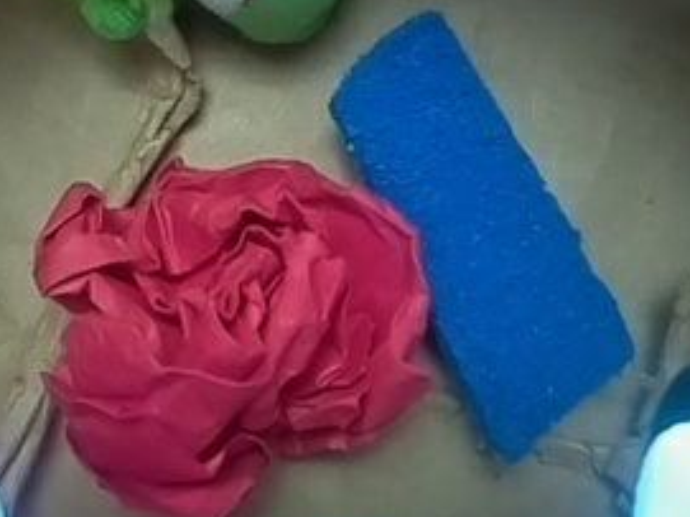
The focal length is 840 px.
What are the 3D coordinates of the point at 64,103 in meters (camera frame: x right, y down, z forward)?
(-0.055, -0.030, 0.160)

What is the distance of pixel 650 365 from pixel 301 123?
78 millimetres

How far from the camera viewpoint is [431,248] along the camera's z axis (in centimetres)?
14.0

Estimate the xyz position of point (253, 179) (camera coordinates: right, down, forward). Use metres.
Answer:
(-0.015, -0.013, 0.137)

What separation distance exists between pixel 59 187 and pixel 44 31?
32mm

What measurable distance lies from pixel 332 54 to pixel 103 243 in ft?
0.201

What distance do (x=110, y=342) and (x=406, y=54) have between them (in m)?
0.069

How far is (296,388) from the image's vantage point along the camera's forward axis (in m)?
0.129

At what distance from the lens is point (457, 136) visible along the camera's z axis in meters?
0.142

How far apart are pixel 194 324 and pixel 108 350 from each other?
0.041ft

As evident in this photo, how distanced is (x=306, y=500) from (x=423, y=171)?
0.064 m

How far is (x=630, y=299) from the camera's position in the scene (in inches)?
6.23

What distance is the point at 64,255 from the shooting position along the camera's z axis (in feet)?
0.419

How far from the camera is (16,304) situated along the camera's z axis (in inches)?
6.16

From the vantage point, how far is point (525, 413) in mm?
140

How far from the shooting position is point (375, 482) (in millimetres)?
159

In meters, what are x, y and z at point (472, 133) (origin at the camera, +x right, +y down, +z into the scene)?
(0.022, -0.021, 0.142)

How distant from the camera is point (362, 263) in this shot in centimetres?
13.4
